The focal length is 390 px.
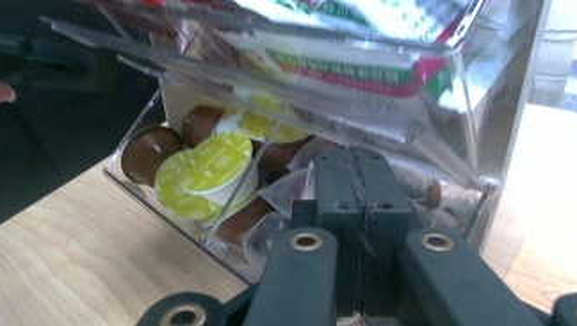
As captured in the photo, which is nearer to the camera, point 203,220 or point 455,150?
point 455,150

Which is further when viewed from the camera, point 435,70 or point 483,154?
point 483,154

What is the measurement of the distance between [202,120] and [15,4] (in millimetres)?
825

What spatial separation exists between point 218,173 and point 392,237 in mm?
183

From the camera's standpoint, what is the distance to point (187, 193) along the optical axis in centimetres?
25.8

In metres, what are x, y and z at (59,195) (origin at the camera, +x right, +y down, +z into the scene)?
(-0.246, 0.034, 0.434)

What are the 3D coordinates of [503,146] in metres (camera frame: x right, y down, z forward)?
(0.082, -0.006, 0.142)

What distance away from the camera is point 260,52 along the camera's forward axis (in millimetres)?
154

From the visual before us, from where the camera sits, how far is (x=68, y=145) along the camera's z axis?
1.096 m

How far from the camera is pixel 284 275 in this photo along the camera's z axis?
0.063 meters

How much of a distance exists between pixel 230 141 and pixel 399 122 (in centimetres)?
15.4

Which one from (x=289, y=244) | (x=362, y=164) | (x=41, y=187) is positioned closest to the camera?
(x=289, y=244)

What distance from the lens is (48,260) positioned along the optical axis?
1.173 feet

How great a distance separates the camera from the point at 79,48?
8.47 inches

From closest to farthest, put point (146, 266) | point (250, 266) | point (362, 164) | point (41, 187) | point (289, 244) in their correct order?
point (289, 244)
point (362, 164)
point (250, 266)
point (146, 266)
point (41, 187)

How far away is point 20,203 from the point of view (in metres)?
1.065

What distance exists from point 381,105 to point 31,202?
3.928 feet

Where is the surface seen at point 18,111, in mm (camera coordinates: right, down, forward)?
(-665, -128, 995)

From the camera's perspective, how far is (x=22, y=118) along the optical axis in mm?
1006

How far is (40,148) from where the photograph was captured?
3.464 ft

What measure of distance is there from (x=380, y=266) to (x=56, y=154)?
1194 mm

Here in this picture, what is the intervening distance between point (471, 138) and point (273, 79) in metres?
0.083
